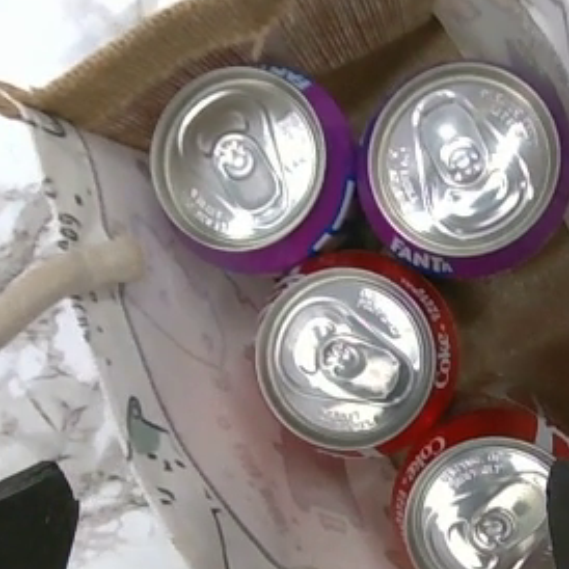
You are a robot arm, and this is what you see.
The purple can is how far from the camera?
1: 0.40 metres
2: 0.23 metres
2: 0.23 metres
Find the true width of the purple can.
1: 0.06 metres
2: 0.04 metres
1: 0.06 metres
